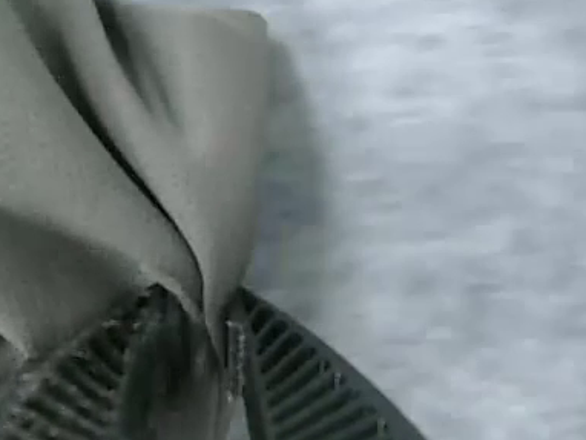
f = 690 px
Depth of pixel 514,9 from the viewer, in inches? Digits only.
5.6
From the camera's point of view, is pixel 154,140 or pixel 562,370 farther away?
pixel 562,370
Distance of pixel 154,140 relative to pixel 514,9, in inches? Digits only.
3.0
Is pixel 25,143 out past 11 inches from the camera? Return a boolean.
False
